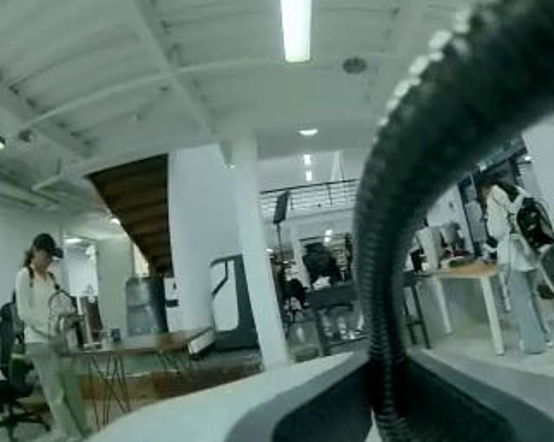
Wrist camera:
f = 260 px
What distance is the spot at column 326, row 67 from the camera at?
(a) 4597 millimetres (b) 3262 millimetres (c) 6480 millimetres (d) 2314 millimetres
d
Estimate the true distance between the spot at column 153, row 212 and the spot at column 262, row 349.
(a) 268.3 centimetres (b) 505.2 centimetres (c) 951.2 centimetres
a
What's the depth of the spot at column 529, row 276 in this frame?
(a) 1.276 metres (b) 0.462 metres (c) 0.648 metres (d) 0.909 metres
a
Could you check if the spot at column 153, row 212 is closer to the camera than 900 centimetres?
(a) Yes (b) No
a
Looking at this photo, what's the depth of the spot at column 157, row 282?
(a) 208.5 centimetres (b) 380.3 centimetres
b
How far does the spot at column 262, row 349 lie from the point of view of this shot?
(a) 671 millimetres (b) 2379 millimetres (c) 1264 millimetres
b
